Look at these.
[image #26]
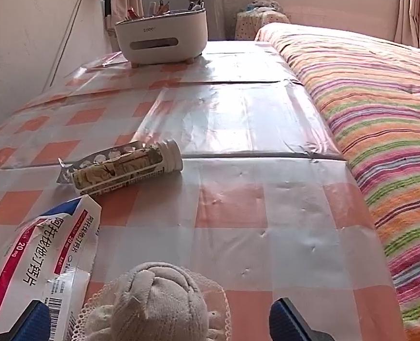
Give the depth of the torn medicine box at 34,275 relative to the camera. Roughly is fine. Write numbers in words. Fifteen centimetres.
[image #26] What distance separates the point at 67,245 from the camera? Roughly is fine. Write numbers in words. Eighteen centimetres.
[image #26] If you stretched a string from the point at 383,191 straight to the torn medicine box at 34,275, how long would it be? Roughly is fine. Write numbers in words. Thirty-two centimetres.
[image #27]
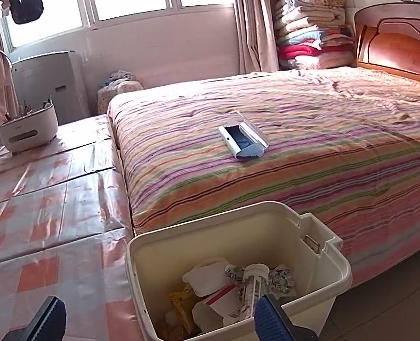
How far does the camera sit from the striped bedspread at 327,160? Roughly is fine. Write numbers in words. Fifty-five centimetres.
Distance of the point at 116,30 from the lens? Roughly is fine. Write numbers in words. Two hundred fifty-four centimetres.
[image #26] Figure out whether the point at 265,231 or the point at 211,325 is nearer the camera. The point at 211,325.
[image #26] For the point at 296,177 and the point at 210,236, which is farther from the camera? The point at 296,177.
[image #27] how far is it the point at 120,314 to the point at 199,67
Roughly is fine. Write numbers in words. Two hundred ninety-three centimetres.
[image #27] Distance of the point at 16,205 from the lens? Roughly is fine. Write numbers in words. Fifty centimetres.
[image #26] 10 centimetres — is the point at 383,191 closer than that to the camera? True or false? False.
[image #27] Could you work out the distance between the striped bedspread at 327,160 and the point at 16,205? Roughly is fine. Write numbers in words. Sixty-one centimetres.
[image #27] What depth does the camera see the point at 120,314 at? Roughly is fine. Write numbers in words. Twenty-four centimetres.
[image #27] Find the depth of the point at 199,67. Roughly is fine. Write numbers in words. Two hundred ninety-two centimetres.
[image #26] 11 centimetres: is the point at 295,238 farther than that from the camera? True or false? True.
